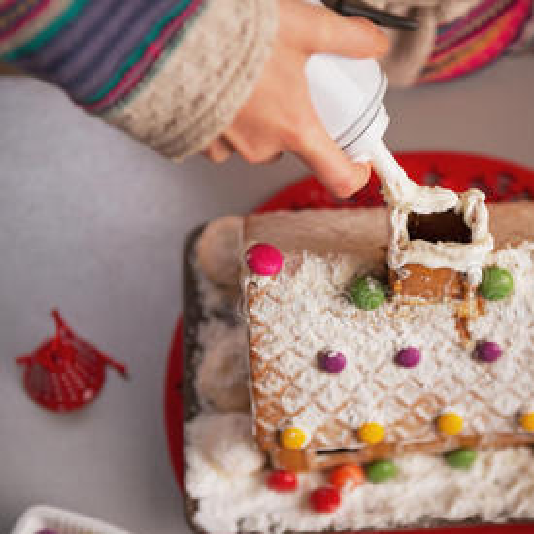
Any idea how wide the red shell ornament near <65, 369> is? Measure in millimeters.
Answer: around 55 millimeters
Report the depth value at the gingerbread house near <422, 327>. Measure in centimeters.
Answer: around 60.2 centimeters
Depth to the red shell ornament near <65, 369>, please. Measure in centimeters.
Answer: around 68.4 centimeters
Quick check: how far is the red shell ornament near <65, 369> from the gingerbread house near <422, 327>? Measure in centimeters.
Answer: around 21.4 centimeters
